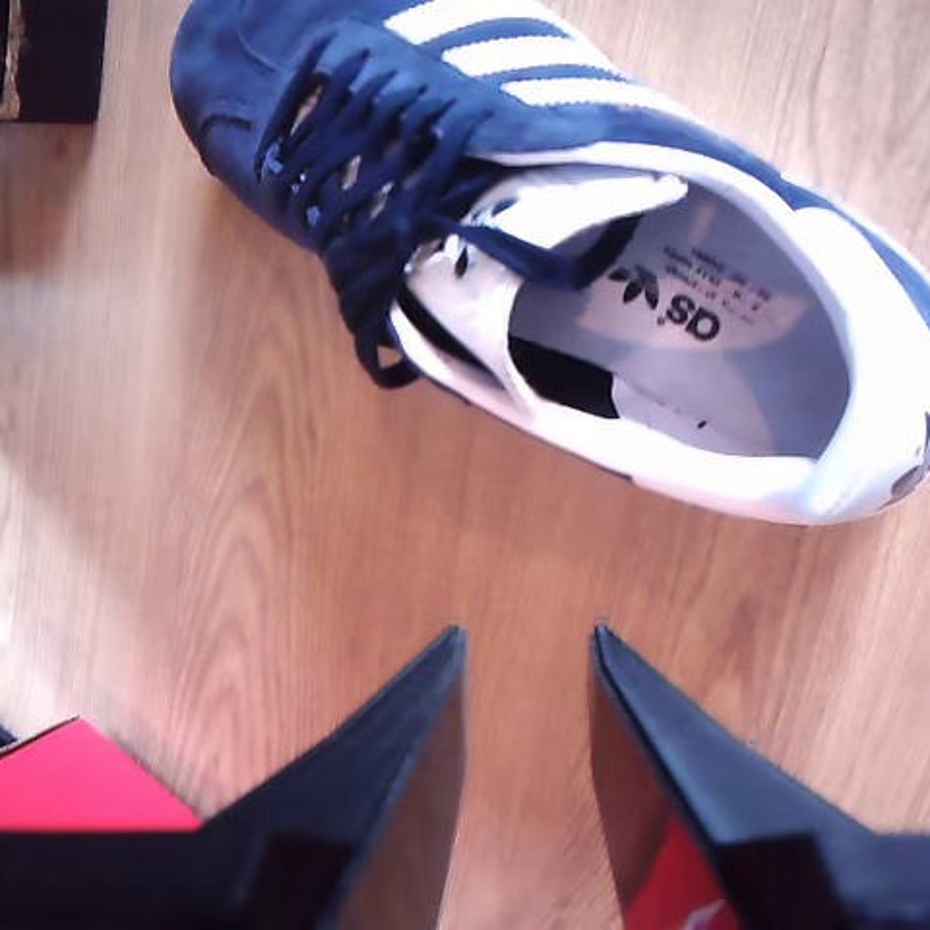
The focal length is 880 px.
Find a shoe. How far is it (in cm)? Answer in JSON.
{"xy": [572, 256], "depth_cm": 20.6}
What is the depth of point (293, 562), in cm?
35.9
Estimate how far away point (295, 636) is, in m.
0.366
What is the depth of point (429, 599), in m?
0.333
